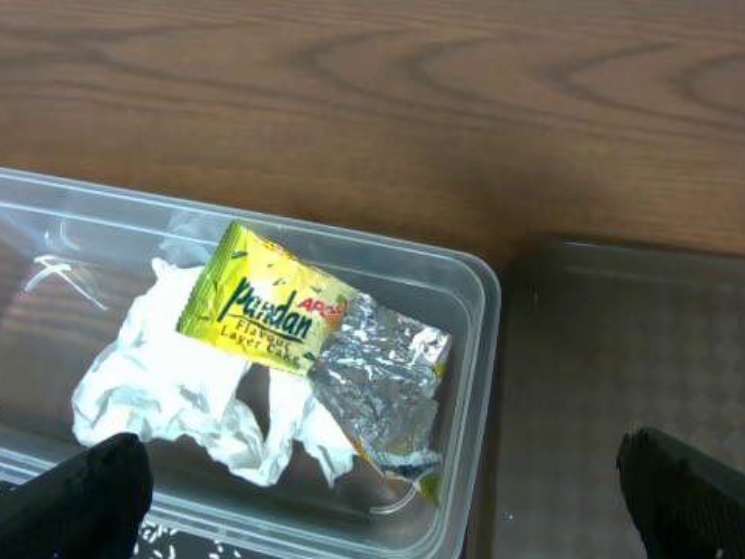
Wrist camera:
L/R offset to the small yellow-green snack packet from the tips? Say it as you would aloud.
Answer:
Six centimetres to the left.
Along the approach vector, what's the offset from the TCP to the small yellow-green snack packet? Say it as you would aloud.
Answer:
Fourteen centimetres.
